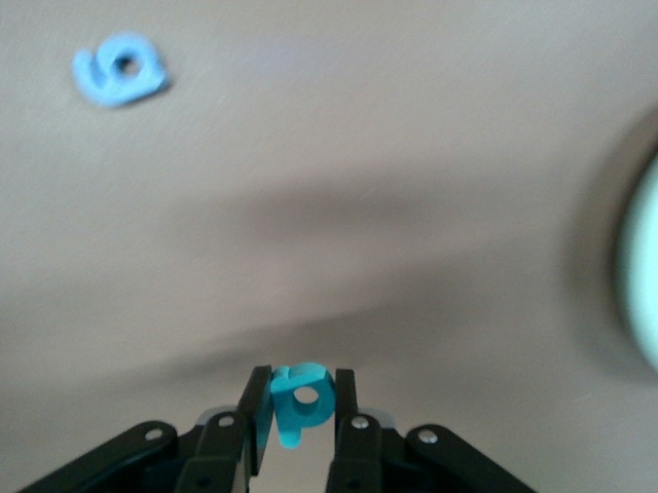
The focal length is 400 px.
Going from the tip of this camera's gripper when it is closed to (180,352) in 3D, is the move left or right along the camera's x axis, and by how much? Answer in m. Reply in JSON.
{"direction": "left", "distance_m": 0.070}

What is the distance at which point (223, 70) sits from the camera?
0.595ft

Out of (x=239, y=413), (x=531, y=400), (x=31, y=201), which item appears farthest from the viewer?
(x=531, y=400)

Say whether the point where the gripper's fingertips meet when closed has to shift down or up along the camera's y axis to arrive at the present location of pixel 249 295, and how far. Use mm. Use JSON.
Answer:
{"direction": "up", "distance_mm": 35}

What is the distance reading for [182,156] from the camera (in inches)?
7.38

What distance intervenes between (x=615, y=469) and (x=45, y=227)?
0.389 meters

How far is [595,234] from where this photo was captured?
0.757 ft

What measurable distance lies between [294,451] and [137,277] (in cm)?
13.7

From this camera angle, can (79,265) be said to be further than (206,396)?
No

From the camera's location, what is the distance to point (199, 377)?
0.216 m

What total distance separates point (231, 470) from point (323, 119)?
0.507 ft

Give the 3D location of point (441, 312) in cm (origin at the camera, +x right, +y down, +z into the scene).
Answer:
(6.3, 3.7, 22.9)

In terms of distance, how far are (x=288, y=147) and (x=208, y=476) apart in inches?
5.73

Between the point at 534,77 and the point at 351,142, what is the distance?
10.2 cm

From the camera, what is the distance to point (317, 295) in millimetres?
215

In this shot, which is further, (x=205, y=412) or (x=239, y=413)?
(x=205, y=412)

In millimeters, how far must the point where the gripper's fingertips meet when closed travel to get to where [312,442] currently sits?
93

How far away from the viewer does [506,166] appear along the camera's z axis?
213mm

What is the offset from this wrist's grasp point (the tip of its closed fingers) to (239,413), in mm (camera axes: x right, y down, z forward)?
(-18, -9, -42)

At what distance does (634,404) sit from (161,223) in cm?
32.2

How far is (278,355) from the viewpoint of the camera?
0.220 metres

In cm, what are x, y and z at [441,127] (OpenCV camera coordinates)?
(5.6, -6.2, 20.3)

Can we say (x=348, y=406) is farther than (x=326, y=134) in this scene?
No

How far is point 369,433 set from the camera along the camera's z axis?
0.367ft

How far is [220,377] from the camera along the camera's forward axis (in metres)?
0.218

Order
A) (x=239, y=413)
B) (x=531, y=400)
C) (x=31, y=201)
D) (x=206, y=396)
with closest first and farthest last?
1. (x=239, y=413)
2. (x=31, y=201)
3. (x=206, y=396)
4. (x=531, y=400)

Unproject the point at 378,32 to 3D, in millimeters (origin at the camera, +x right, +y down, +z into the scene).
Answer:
(22, -102, 187)
